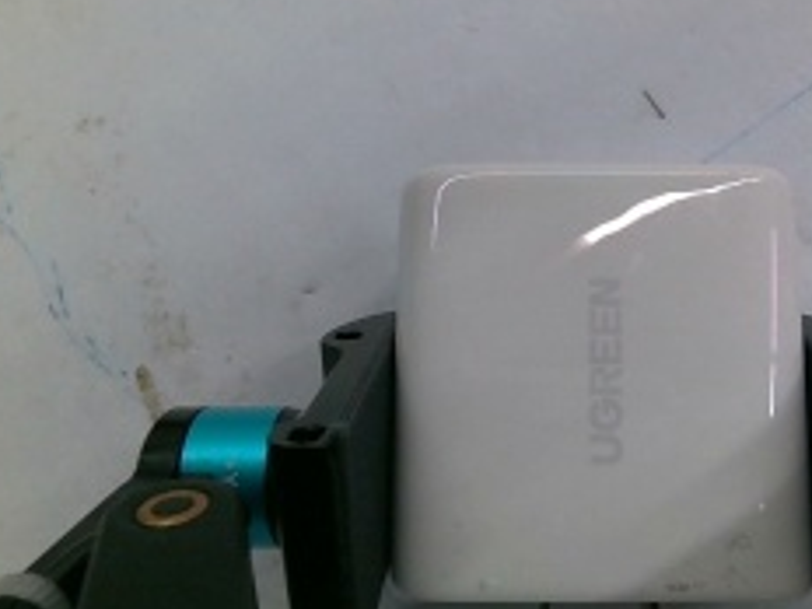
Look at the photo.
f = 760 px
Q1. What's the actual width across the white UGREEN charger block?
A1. 4.3 cm or so.

